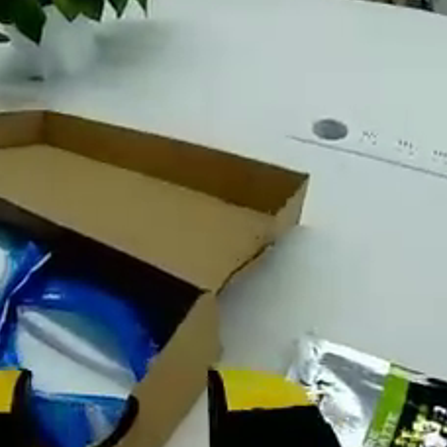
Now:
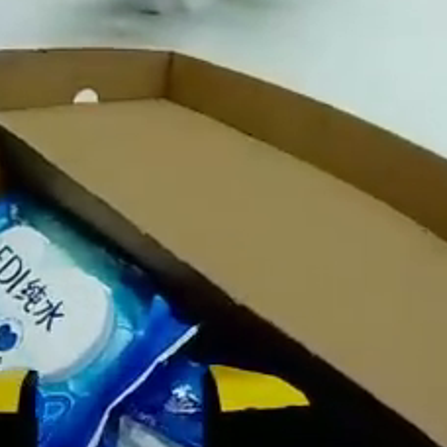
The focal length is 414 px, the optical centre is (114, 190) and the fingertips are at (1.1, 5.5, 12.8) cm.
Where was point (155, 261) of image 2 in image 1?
[28, 223]
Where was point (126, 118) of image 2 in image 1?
[18, 157]
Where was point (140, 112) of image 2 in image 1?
[26, 153]
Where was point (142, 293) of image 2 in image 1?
[22, 244]
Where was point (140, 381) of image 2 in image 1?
[22, 283]
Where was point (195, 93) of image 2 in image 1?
[63, 137]
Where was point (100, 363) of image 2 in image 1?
[3, 284]
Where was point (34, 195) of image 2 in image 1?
out of view
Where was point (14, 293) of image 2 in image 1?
out of view
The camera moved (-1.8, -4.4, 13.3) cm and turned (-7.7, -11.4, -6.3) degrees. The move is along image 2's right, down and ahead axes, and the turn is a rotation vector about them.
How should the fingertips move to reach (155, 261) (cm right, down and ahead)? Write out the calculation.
Match in image 1: (28, 223)
Lens distortion: small
Corrected for the turn = (28, 223) rotated by (7.7, 11.4, 6.3) degrees = (112, 162)
Disparity in y = 162 − 261 = -99 px
Pixels from centre = 162 − 190 = -28 px
Depth = (focal length × move down − pixels from centre × move ahead) ÷ disparity = (414 × (-4.4) − (-28) × 13.3) ÷ (-99) = (-1821.6 − (-372.4)) ÷ (-99) = -1449.2 ÷ (-99) = 14.6 cm
Right of the camera = (x − centre x) × depth ÷ focal length = (155 − 114) × 14.6 ÷ 414 = 1.4 cm
Down from the camera = (y − centre y) × depth ÷ focal length = (261 − 190) × 14.6 ÷ 414 = 2.5 cm
From the fingertips = (right, down, depth) − fingertips = (1.4, 2.5, 14.6) − (1.1, 5.5, 12.8) = (0.3, -3.0, 1.8) cm
Is that point where the fingertips would close? no
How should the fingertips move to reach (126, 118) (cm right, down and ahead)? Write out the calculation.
Match in image 1: (18, 157)
Lens distortion: small
Corrected for the turn = (18, 157) rotated by (7.7, 11.4, 6.3) degrees = (108, 96)
Disparity in y = 96 − 118 = -22 px
Pixels from centre = 96 − 190 = -94 px
Depth = (focal length × move down − pixels from centre × move ahead) ÷ disparity = (414 × (-4.4) − (-94) × 13.3) ÷ (-22) = (-1821.6 − (-1250.2)) ÷ (-22) = -571.4 ÷ (-22) = 26.0 cm
Right of the camera = (x − centre x) × depth ÷ focal length = (126 − 114) × 26.0 ÷ 414 = 0.8 cm
Down from the camera = (y − centre y) × depth ÷ focal length = (118 − 190) × 26.0 ÷ 414 = -4.5 cm
From the fingertips = (right, down, depth) − fingertips = (0.8, -4.5, 26.0) − (1.1, 5.5, 12.8) = (-0.3, -10.0, 13.2) cm
Is that point where the fingertips would close? no
